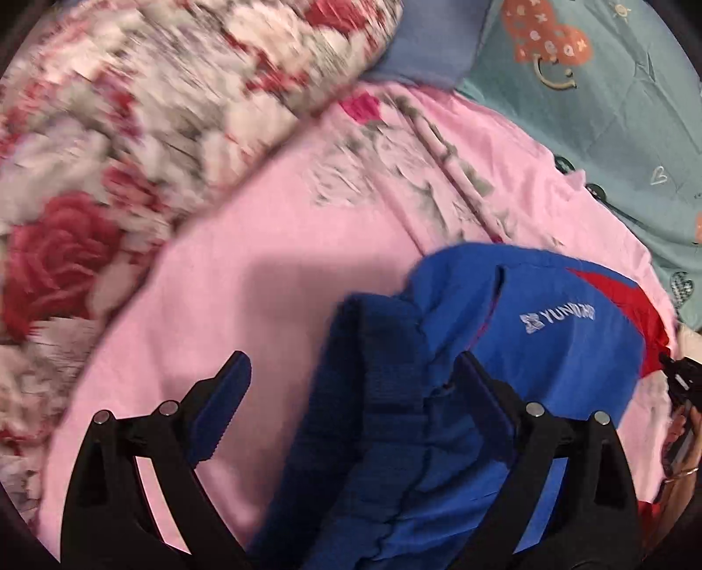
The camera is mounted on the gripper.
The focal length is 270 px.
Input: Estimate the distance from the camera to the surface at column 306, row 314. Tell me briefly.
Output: Around 0.148 m.
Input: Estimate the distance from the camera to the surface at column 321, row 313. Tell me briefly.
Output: Around 0.150 m.
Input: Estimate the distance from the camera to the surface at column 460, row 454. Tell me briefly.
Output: Around 0.105 m.
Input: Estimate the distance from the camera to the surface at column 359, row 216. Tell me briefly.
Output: Around 0.186 m.
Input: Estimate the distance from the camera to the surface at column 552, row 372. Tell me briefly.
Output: Around 0.134 m.
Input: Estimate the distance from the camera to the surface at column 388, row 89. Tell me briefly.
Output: Around 0.272 m.
